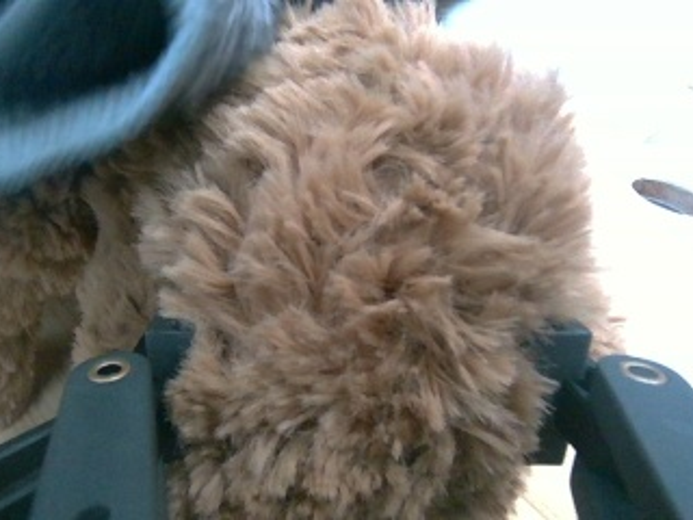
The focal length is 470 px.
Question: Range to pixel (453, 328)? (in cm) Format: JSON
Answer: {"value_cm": 7}

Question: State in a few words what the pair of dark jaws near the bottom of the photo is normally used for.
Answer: Gripping and picking up objects

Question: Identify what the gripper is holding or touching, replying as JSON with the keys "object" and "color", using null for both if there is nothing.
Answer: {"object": "furry plush item", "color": "brown"}

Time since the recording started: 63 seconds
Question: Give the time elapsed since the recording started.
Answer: 63 seconds

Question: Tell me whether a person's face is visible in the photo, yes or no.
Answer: No

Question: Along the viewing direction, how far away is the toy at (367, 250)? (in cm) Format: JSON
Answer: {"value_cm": 7}

